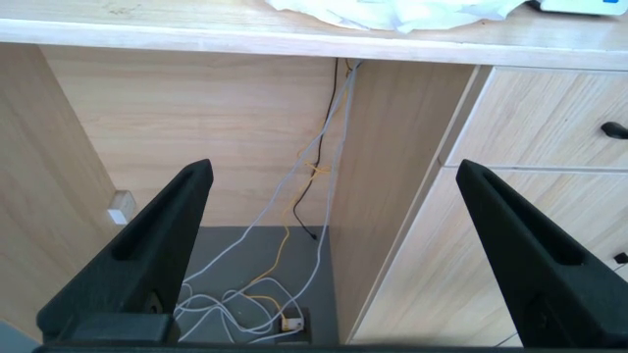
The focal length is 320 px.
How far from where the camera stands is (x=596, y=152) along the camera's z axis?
380 millimetres

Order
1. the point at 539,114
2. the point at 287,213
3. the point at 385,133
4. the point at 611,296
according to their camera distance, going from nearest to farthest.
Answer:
1. the point at 611,296
2. the point at 539,114
3. the point at 385,133
4. the point at 287,213

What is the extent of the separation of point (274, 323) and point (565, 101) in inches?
38.33

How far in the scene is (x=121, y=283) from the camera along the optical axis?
7.5 centimetres

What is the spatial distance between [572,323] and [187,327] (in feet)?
3.761

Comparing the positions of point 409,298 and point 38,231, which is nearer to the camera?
point 409,298

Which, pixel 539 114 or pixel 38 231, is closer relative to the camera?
pixel 539 114

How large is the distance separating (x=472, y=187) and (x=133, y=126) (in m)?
0.987

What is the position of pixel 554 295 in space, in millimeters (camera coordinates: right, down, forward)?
(58, 26, 80)

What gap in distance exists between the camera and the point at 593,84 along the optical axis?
31.2 centimetres

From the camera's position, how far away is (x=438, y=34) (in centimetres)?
27.9

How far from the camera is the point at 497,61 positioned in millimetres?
285

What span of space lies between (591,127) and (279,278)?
3.195ft

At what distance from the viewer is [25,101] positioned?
71.9cm

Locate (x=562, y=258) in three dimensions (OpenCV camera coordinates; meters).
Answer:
(0.067, 0.019, 0.088)

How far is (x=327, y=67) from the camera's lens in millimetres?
814

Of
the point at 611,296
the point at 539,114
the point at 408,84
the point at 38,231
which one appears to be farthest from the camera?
the point at 38,231

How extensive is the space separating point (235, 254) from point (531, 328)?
1170 mm

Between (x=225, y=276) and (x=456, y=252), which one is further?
(x=225, y=276)

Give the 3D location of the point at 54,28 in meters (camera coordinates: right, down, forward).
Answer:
(-0.197, -0.121, 0.250)

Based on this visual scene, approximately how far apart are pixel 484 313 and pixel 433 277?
10.03 inches

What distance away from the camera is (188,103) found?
2.867 feet

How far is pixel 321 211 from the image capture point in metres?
1.218
